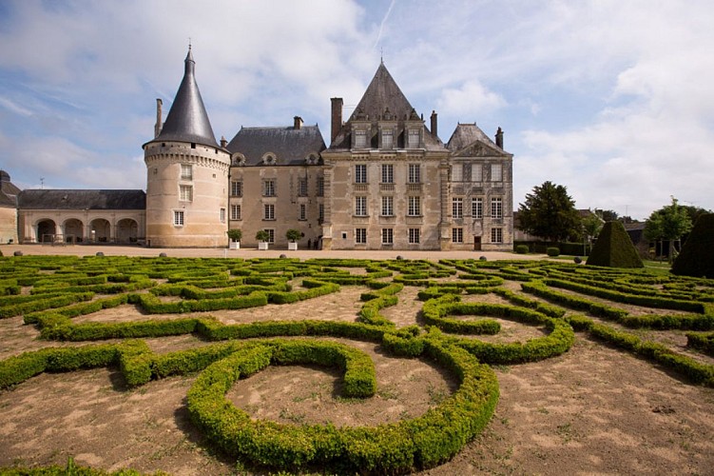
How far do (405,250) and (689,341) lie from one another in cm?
2689

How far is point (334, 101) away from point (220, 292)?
3262cm

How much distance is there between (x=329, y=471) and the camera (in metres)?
2.83

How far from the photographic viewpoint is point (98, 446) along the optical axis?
3.19 meters

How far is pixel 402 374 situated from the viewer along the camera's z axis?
4711 mm

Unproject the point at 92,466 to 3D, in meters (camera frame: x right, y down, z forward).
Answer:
(-2.21, 1.91, 2.87)

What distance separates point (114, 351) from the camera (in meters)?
4.95

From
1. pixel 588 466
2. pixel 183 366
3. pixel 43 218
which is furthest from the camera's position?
pixel 43 218

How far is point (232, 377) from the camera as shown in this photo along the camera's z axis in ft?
13.8

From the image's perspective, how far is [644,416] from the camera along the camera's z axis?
12.2 feet

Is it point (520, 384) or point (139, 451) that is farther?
point (520, 384)

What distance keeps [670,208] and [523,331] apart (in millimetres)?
27976

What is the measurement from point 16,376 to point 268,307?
4575mm

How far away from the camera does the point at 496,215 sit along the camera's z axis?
35.5m

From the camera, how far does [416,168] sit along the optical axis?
3369 cm

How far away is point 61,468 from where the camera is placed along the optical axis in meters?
2.40

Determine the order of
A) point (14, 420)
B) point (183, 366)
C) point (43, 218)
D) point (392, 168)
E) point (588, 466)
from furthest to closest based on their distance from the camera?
1. point (43, 218)
2. point (392, 168)
3. point (183, 366)
4. point (14, 420)
5. point (588, 466)

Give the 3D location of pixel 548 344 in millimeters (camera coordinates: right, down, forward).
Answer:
(2951, 1637, 5309)

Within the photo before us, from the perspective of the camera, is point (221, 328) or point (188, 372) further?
point (221, 328)

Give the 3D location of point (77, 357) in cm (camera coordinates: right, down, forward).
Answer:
(-387, 165, 476)

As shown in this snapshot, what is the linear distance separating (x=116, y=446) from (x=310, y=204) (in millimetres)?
35562

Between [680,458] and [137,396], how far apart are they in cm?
557

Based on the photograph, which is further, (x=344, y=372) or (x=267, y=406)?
(x=344, y=372)
